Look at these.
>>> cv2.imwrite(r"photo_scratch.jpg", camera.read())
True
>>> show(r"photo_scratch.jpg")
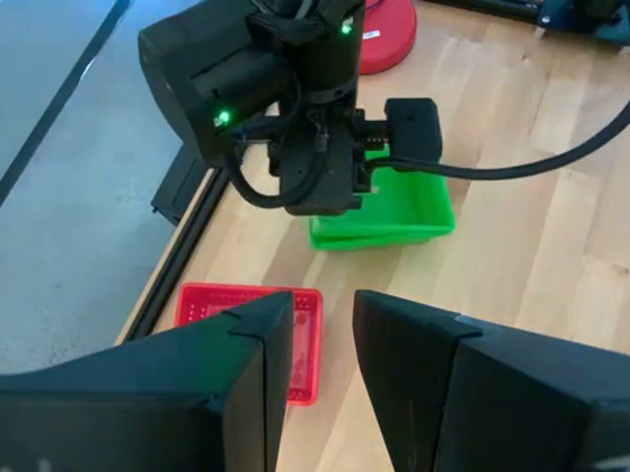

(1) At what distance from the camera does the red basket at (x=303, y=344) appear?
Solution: 488 millimetres
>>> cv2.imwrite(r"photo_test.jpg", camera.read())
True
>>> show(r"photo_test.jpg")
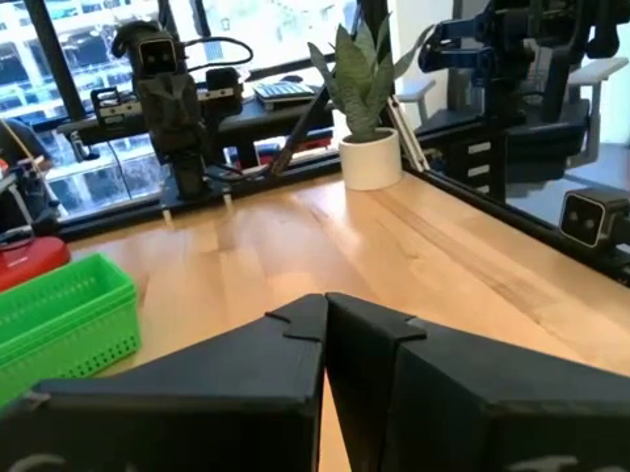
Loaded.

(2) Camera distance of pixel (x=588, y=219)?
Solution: 413 millimetres
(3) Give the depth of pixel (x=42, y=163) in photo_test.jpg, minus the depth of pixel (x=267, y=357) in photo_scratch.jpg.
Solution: 2252 millimetres
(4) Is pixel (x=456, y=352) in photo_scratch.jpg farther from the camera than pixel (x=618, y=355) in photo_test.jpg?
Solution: nope
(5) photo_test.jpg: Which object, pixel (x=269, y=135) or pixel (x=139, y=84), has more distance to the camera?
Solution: pixel (x=269, y=135)
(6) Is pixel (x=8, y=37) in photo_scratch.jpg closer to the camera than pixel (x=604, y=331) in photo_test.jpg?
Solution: nope
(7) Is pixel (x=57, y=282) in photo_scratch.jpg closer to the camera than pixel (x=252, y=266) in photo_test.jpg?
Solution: nope
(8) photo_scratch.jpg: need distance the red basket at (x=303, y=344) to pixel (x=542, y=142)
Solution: 401 millimetres
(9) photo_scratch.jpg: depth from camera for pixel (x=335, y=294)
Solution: 518 millimetres
